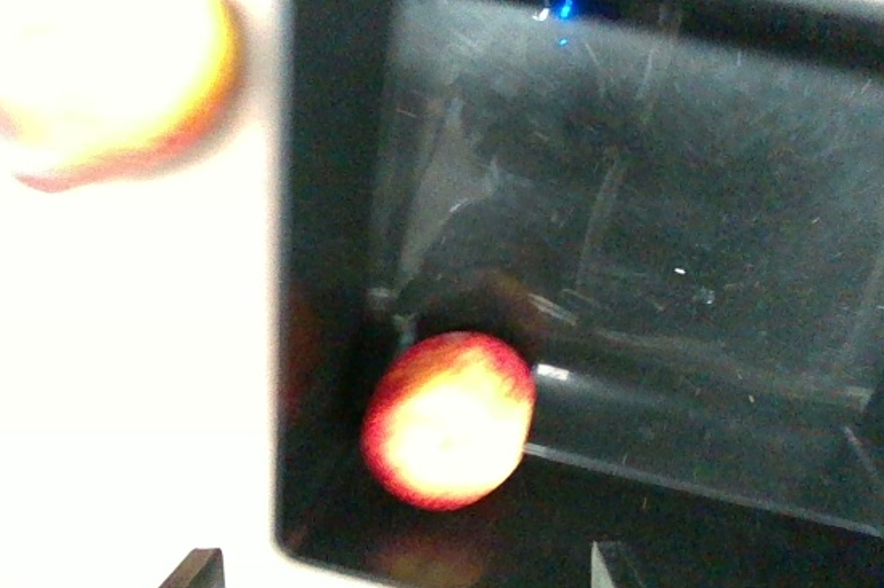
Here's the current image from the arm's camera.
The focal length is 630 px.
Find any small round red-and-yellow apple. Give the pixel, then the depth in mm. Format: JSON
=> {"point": [447, 439], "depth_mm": 266}
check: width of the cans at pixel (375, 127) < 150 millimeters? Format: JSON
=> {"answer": null}
